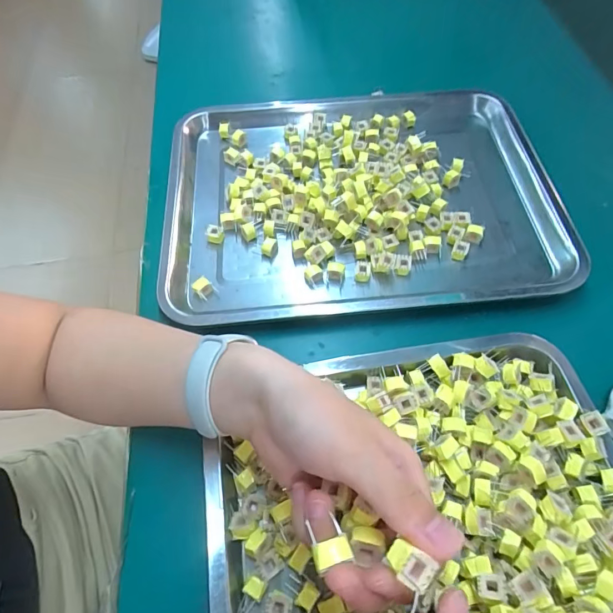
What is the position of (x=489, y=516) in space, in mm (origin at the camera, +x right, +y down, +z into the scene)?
(120, 138, 272)

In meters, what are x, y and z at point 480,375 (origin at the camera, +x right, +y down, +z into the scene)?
(0.137, 0.054, 0.327)

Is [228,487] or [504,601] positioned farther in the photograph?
[228,487]

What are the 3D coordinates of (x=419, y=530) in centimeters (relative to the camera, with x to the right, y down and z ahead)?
(4.6, 9.1, 16.8)

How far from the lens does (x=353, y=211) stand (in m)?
0.403

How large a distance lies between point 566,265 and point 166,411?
0.363 m

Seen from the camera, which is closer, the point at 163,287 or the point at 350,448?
the point at 350,448

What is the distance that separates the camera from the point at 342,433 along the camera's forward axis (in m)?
0.195

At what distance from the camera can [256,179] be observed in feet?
1.442

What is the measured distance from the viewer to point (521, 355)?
0.337 metres

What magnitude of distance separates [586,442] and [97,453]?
0.480 metres

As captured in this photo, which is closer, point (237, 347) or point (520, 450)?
point (237, 347)

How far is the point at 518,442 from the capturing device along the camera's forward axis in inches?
11.50

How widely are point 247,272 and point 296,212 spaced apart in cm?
7.9

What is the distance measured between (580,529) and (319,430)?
0.189 m

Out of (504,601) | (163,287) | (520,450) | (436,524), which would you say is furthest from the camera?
(163,287)

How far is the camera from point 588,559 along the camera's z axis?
0.250 metres

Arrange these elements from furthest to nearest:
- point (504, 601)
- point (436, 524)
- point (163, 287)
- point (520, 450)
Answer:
1. point (163, 287)
2. point (520, 450)
3. point (504, 601)
4. point (436, 524)

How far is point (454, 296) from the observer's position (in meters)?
0.360

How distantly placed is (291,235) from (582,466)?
12.09 inches

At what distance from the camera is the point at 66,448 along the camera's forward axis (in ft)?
1.554

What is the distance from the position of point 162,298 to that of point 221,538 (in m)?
0.201

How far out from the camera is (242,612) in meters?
0.260
